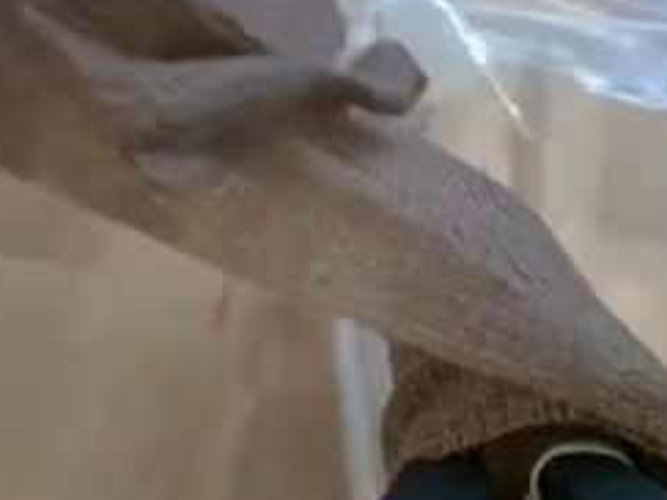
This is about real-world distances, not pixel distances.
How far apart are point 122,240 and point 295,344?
62 millimetres

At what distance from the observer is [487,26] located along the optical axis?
0.967ft

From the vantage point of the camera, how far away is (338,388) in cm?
22.1

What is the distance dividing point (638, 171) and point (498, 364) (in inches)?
6.69

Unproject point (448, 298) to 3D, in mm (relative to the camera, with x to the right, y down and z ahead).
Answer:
(15, 6, 115)

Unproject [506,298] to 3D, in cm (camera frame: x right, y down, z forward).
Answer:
(2.2, 0.6, 11.2)

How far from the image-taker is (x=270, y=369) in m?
0.226

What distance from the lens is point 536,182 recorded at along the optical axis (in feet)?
0.831

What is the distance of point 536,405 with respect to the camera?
95 millimetres

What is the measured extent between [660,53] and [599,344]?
0.206 m

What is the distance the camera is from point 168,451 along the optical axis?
215mm

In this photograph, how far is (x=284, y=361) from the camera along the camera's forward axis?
22.7 cm

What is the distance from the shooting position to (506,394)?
0.319 feet

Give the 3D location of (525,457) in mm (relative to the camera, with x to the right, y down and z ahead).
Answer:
(21, 22, 93)

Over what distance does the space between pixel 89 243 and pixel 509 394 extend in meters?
0.182

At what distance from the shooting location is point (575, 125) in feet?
0.870

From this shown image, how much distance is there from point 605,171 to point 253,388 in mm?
118

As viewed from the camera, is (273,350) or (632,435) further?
(273,350)

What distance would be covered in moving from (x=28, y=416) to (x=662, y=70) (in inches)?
8.29
